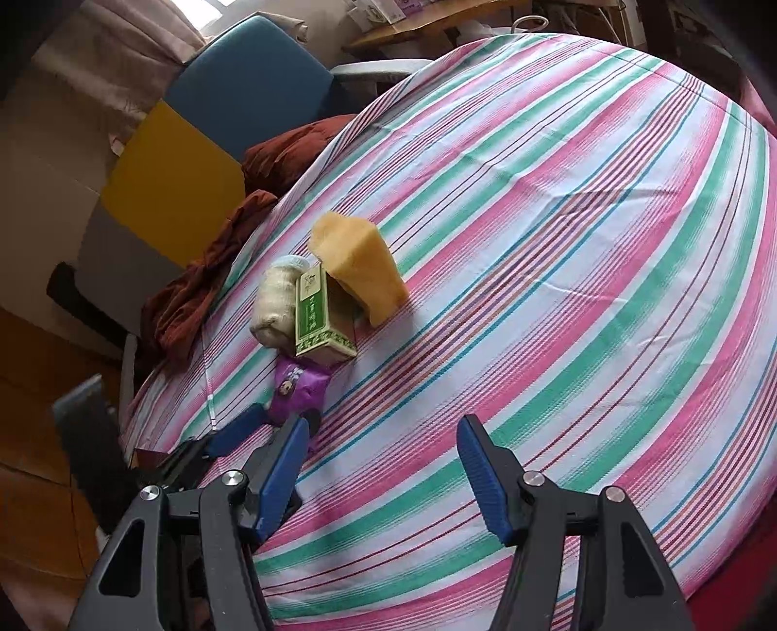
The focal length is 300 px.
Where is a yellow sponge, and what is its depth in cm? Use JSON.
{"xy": [354, 255], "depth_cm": 16.0}
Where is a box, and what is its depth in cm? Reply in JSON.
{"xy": [325, 307], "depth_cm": 20.0}
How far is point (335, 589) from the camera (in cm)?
14.8
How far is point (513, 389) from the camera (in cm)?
14.7
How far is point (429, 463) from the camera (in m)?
0.157
